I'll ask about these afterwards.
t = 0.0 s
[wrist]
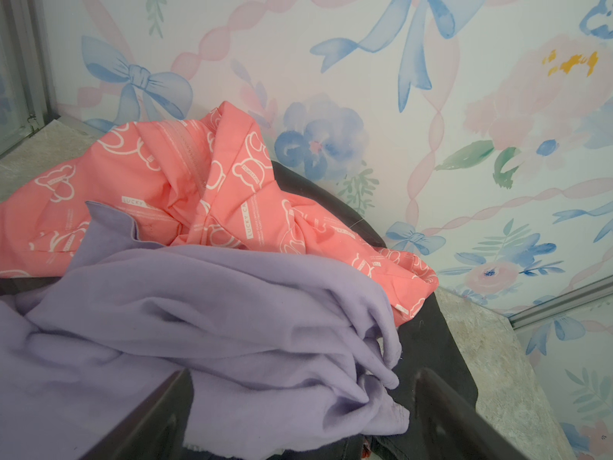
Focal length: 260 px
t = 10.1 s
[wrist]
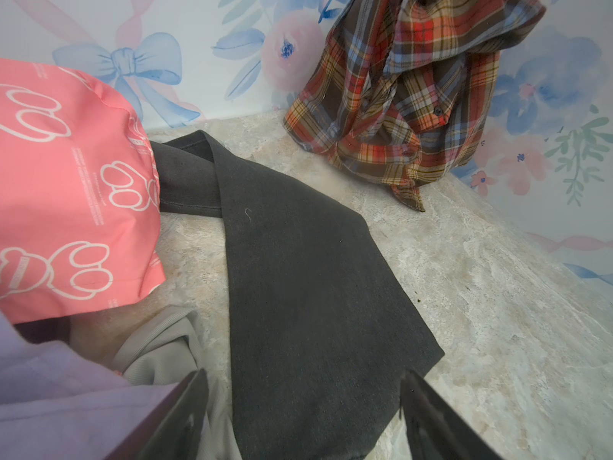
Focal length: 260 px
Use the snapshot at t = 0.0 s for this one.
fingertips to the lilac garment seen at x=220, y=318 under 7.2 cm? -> no
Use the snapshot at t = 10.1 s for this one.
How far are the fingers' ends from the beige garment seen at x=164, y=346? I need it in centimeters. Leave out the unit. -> 15
